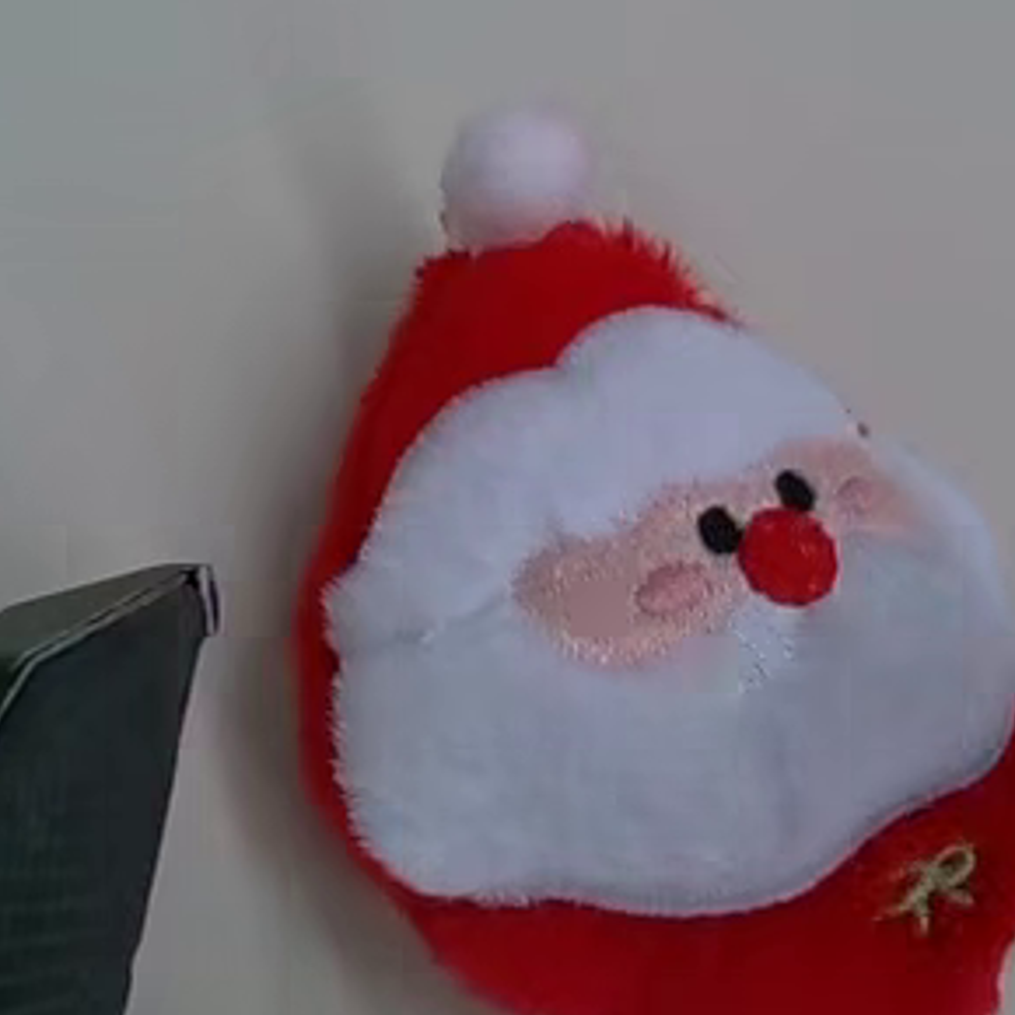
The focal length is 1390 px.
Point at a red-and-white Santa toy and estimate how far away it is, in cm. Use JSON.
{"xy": [677, 698], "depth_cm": 11.4}
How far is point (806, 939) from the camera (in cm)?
11.7
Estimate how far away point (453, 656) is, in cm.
11.3
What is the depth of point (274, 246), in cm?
15.2
